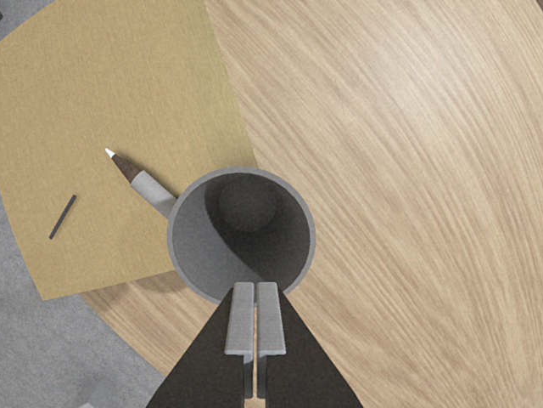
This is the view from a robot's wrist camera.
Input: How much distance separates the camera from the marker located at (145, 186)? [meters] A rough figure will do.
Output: 0.23 meters
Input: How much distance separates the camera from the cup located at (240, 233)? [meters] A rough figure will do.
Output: 0.25 meters
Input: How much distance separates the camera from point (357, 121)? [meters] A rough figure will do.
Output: 0.24 meters
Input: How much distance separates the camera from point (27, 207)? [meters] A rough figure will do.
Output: 0.24 meters
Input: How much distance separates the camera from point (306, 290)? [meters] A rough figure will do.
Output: 0.27 meters
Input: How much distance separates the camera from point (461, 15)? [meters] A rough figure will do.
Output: 0.22 meters
